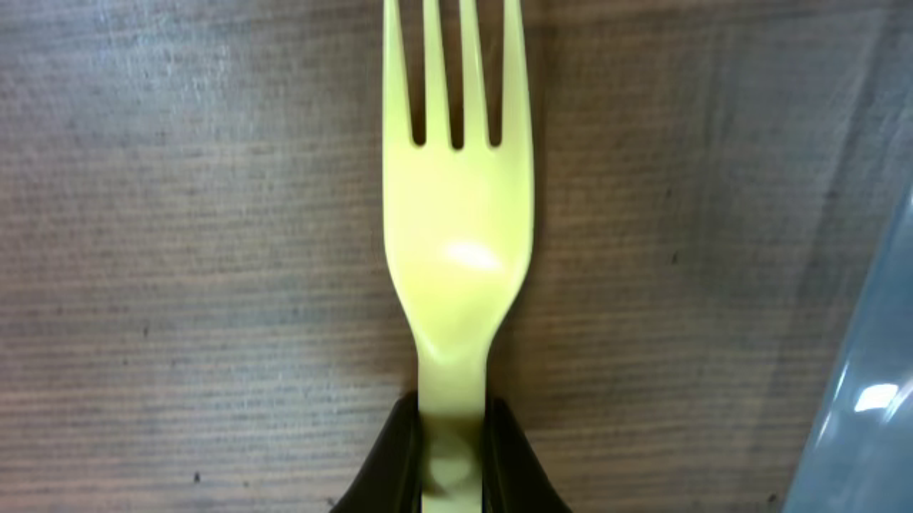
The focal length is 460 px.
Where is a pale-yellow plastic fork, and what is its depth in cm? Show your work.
Pixel: (458, 191)
Endpoints: (387, 256), (529, 256)
Size in pixels = 529 - 387 = 142 px
Actual size ≈ 2.4 cm
Depth = focal length × actual size / size in pixels = 460 × 2.4 / 142 = 7.8 cm
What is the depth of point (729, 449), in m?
0.10
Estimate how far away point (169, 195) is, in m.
0.08
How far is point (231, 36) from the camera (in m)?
0.07
